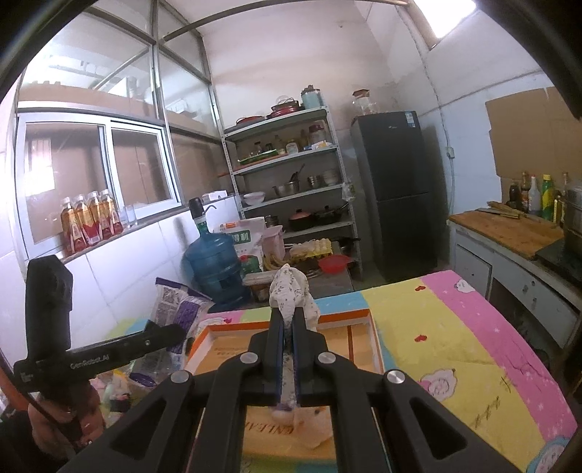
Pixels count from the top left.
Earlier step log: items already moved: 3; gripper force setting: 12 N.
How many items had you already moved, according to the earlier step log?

3 items

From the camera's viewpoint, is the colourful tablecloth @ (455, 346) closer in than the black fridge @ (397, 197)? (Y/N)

Y

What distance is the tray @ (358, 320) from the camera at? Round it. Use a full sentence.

The tray @ (358, 320) has a depth from the camera of 0.3 m.

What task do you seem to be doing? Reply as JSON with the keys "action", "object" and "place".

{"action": "moving", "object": "whitish cloth-like item", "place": "open box on the table"}

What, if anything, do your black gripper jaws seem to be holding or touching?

A whitish, crumpled cloth-like item

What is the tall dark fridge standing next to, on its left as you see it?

A metal shelf rack

